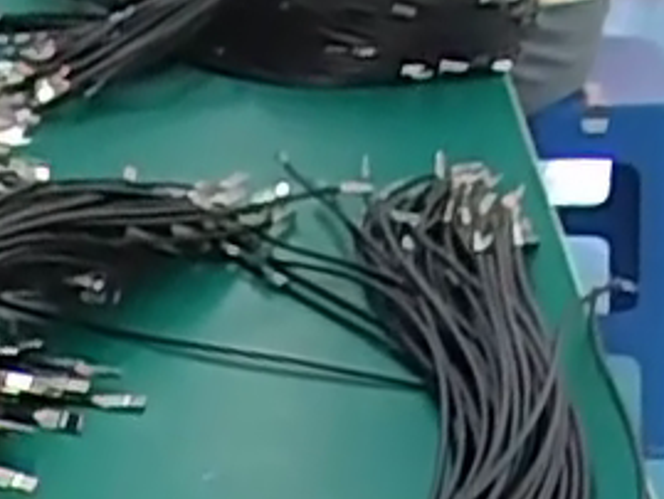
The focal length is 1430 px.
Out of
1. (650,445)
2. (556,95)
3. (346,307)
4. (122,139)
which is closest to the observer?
(346,307)

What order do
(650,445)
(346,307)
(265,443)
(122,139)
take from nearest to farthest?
(265,443)
(346,307)
(122,139)
(650,445)

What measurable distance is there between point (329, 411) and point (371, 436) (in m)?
0.029

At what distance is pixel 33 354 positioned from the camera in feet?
2.248

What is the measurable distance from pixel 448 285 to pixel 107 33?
48.7 cm

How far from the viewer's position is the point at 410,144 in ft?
3.646

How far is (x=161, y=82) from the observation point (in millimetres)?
1064

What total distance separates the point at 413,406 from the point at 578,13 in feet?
3.816

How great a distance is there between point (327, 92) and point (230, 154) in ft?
0.279

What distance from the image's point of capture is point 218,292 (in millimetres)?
770

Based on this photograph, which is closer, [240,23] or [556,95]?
[240,23]

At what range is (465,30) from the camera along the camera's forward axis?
109.0 cm

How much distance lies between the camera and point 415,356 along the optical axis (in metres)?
0.676

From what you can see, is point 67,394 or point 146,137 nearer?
point 67,394

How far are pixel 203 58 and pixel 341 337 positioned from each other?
17.17 inches

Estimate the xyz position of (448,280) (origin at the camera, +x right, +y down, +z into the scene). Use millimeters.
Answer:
(58, 16, 729)

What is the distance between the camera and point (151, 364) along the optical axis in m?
0.694

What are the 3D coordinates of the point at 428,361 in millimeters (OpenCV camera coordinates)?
(45, 53, 669)

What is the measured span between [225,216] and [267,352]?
131mm

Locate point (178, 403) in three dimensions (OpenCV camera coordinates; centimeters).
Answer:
(-7.2, 7.3, 66.8)

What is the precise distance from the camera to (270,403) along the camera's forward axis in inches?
26.28

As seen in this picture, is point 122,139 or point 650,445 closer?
point 122,139

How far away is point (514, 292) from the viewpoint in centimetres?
69.9
